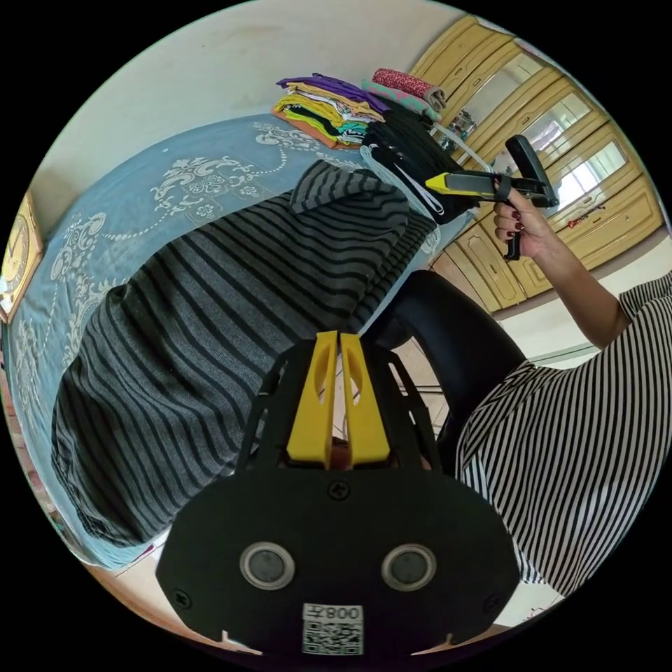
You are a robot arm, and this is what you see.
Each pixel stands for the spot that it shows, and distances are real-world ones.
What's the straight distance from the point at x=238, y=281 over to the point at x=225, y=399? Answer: Roughly 16.9 cm.
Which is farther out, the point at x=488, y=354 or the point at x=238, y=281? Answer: The point at x=488, y=354.
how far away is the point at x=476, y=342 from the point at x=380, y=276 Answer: Roughly 24.7 cm.
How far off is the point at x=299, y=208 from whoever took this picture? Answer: Roughly 33.7 cm.
